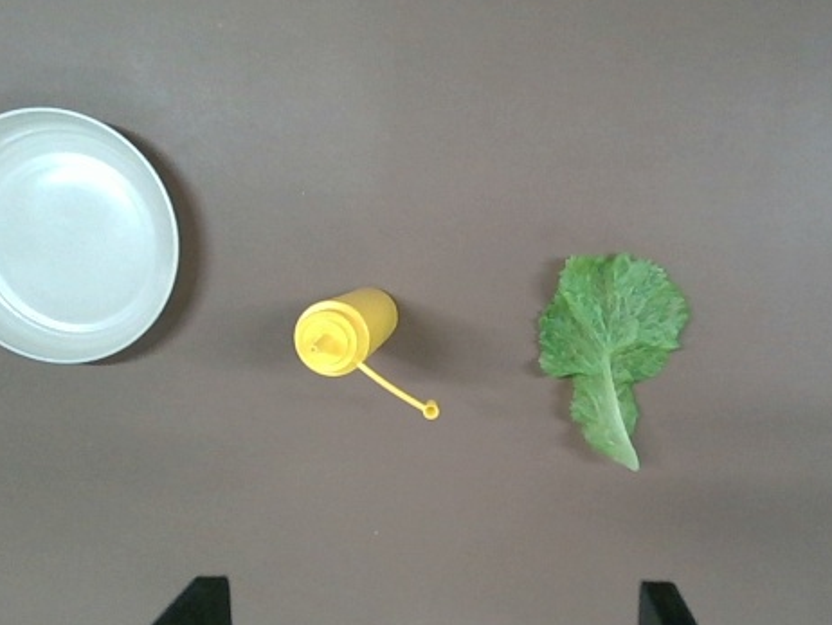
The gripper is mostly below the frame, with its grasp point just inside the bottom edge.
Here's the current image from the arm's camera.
Prompt: How far ahead of the fingertips is the leaf @ 616,314, measured along the gripper's pointing direction?
Response: About 39.6 cm, forward only.

Prompt: wrist view, fingers at the leaf @ 616,314, up or down?
Response: Head up to aim at the leaf @ 616,314.

Prompt: The gripper needs to line up with the yellow squeeze bottle @ 341,330; what side-to-side move does that take?
Response: Around 7.5 cm left.

Prompt: Guess how far the yellow squeeze bottle @ 341,330 is from the lens.
Response: It's 42.4 cm away.

Prompt: how far left or right do the fingers have to go to be in line with the leaf @ 616,314
Response: Maybe 11.7 cm right.

